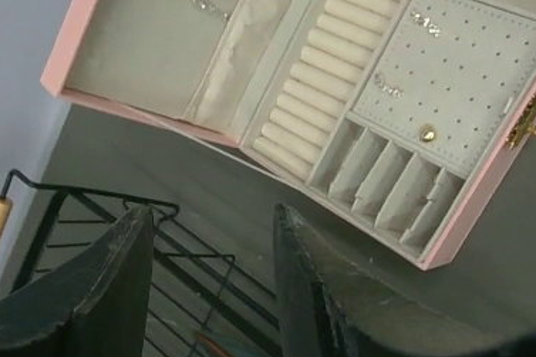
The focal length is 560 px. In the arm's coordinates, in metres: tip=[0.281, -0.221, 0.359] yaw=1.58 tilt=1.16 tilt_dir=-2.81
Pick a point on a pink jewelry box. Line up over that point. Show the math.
Pink jewelry box: pixel (395, 44)
Where the gripper would land: (459, 238)
Gap right in the image ≈ -0.027 m
Gap up in the image ≈ 0.137 m
Image right, in the arm's axes = (cos(yaw), sin(yaw)) = (cos(1.58), sin(1.58)) = (-0.009, 1.000)
Image up, in the arm's axes = (-sin(yaw), cos(yaw)) = (-1.000, -0.009)
Move = gap right × image right + gap up × image up = -0.027 × (-0.009, 1.000) + 0.137 × (-1.000, -0.009) = (-0.137, -0.028) m
Target = tip + move = (0.281, -0.221) + (-0.137, -0.028) = (0.144, -0.249) m
Length of the move = √((-0.137)² + (-0.028)²) = 0.140 m
Lined up to begin with (within 0.02 m)? 0.140 ≥ 0.02, so no
